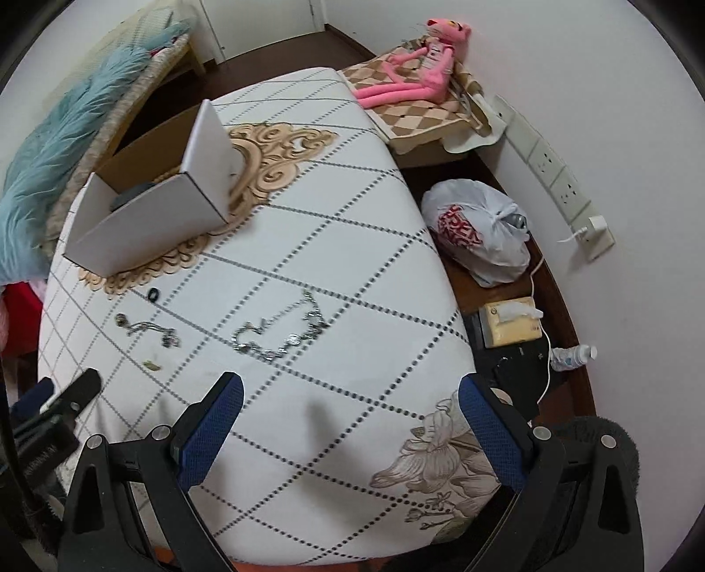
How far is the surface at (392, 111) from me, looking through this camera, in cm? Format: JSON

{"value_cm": 57.2}

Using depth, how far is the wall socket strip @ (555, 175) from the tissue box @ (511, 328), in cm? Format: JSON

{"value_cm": 34.7}

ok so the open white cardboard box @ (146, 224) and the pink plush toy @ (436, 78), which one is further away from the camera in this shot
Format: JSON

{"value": "pink plush toy"}

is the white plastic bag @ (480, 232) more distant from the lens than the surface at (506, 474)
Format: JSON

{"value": true}

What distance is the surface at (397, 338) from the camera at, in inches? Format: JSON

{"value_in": 6.6}

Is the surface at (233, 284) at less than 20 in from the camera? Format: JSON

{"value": true}

